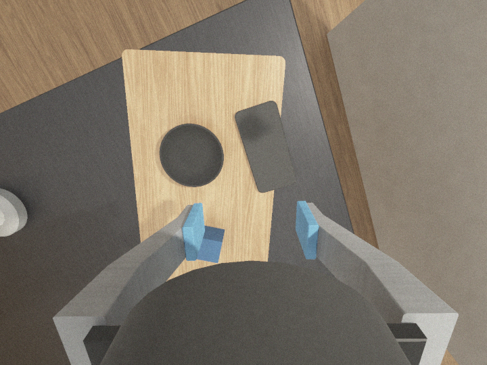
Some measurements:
the bowl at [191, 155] along-axis offset from the fingertips: 25 centimetres
lateral correction for the cube: left
the bowl lateral position vs fingertips: left 9 centimetres
